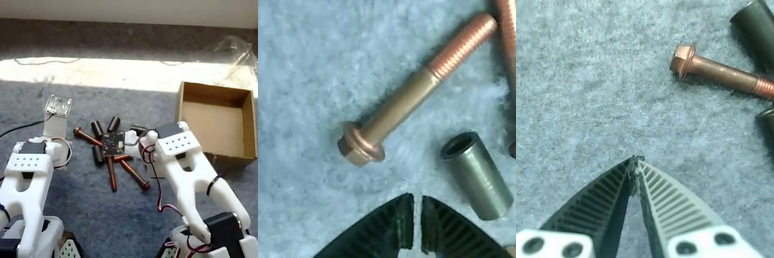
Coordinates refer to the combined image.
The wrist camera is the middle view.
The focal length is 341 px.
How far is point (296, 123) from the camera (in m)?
0.14
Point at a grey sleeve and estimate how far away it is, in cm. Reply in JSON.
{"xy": [477, 175], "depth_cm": 13.3}
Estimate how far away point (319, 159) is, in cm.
14.4
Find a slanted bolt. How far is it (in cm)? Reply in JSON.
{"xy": [415, 95], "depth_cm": 12.6}
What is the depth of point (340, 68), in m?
0.13
